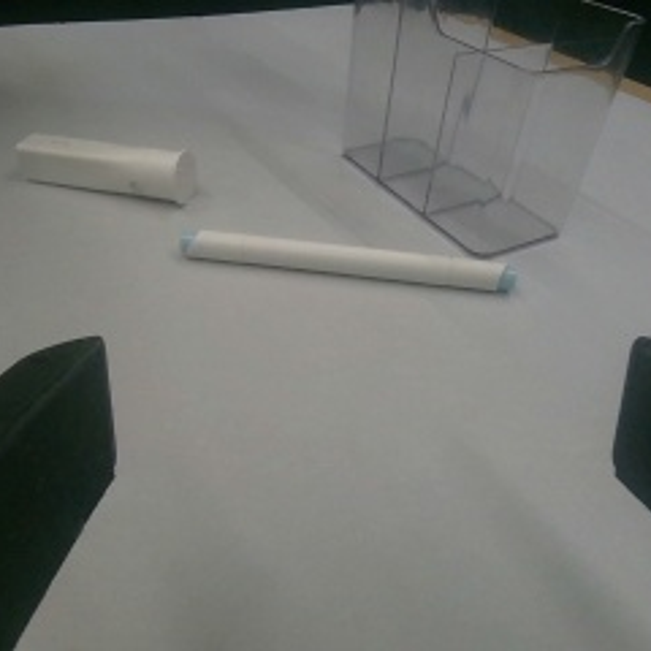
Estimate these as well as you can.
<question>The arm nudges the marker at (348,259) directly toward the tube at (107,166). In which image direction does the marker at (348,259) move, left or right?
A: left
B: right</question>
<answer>A</answer>
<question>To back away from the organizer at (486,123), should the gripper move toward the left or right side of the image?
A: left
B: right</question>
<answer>A</answer>
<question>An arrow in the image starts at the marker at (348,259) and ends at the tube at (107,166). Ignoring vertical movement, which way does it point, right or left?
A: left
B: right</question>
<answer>A</answer>
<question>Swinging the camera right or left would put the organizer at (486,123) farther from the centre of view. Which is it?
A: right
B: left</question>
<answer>B</answer>
